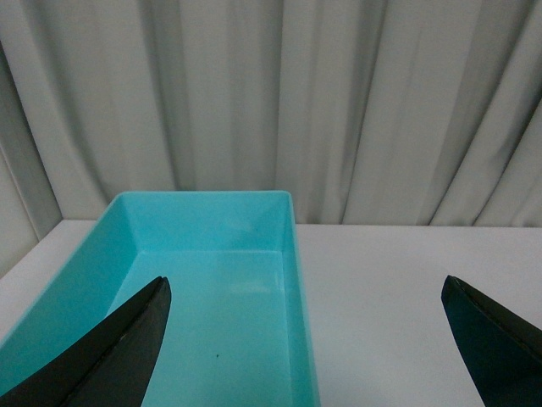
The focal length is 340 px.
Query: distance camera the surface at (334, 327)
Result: 0.410 m
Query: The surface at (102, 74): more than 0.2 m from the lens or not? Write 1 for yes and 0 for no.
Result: 1
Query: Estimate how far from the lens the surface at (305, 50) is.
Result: 0.430 m
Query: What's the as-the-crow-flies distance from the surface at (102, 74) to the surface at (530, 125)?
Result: 0.609 m
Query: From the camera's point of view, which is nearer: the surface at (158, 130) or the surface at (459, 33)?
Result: the surface at (459, 33)
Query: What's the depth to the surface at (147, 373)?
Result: 0.087 m
